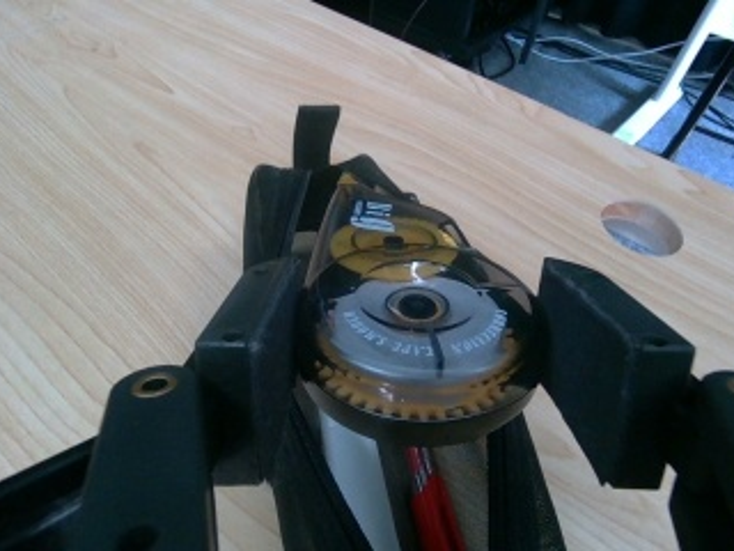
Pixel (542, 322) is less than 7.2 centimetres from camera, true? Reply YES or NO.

NO

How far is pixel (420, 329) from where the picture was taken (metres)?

0.086 metres

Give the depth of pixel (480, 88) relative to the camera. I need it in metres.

0.400 metres

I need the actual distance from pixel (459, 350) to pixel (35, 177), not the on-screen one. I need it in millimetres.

307 millimetres

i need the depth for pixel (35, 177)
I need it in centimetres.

29.4 centimetres

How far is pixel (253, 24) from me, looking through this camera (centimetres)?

44.6 centimetres

